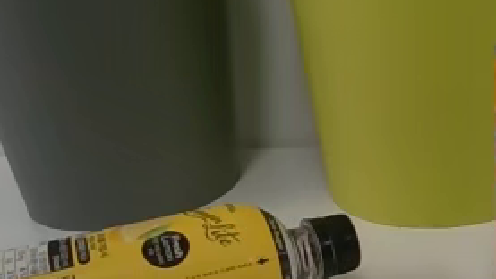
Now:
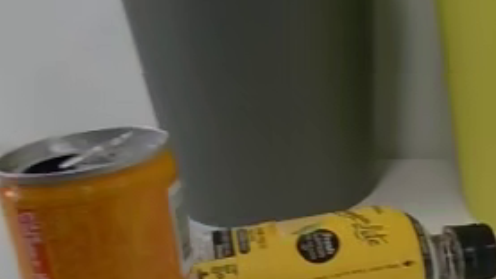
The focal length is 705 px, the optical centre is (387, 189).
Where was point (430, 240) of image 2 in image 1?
[286, 235]
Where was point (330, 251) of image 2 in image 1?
[179, 254]
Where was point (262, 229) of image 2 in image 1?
[103, 236]
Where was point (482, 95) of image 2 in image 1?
[339, 82]
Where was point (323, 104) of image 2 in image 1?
[175, 96]
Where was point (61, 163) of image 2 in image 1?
out of view
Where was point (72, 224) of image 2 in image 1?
out of view
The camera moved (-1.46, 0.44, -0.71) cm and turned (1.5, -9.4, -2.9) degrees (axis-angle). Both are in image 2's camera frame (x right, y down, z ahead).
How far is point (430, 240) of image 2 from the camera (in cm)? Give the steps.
Match in image 1: (286, 235)
Lens distortion: small
With the camera's turn undone = (286, 235) rotated by (-1.5, 9.4, 2.9) degrees = (400, 251)
Shift in x = 400 − 430 = -30 px
Pixels from centre = 400 − 387 = 13 px
Depth = (focal length × move right − pixels from centre × move ahead) ÷ shift = (705 × (-1.46) − 13 × (-0.71)) ÷ (-30) = (-1029.3 − (-9.23)) ÷ (-30) = -1020.07 ÷ (-30) = 34.0 cm
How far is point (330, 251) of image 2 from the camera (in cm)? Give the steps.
Match in image 1: (179, 254)
Lens distortion: small
With the camera's turn undone = (179, 254) rotated by (-1.5, 9.4, 2.9) degrees = (296, 263)
Shift in x = 296 − 330 = -34 px
Pixels from centre = 296 − 387 = -91 px
Depth = (focal length × move right − pixels from centre × move ahead) ÷ shift = (705 × (-1.46) − (-91) × (-0.71)) ÷ (-34) = (-1029.3 − 64.61) ÷ (-34) = -1093.91 ÷ (-34) = 32.2 cm
